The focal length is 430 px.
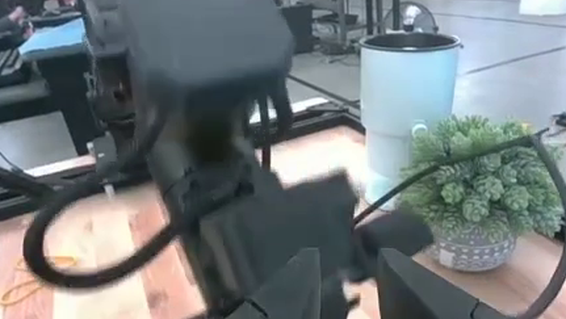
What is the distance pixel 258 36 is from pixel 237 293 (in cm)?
10.2

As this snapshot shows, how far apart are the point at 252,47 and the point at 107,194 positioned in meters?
0.547

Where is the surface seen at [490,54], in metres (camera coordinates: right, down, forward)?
(1.903, -0.961, 3.868)

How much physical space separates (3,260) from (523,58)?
4.327 m

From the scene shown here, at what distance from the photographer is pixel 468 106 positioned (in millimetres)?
3073

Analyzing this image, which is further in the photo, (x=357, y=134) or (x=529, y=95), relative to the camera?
(x=529, y=95)

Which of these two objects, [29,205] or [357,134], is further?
[357,134]

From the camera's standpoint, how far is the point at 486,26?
15.492 ft

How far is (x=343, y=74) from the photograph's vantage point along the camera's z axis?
4.066m

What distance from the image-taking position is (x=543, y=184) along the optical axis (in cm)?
34.8

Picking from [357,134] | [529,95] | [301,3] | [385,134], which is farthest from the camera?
[301,3]

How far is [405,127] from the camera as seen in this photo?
1.508ft

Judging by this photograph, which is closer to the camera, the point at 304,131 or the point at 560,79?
the point at 304,131

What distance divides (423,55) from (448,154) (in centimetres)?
11.0

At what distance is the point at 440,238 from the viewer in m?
0.385

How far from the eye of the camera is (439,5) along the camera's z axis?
514.6 cm

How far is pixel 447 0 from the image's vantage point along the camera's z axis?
5225 millimetres

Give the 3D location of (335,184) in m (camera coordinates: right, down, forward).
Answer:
(0.022, 0.011, 0.180)

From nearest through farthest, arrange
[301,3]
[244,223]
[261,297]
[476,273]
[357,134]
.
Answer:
[261,297] → [244,223] → [476,273] → [357,134] → [301,3]

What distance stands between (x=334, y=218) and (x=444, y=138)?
253mm

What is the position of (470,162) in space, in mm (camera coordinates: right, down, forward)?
(159, 2, 352)

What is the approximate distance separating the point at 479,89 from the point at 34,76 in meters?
3.159

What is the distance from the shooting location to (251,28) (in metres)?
0.174
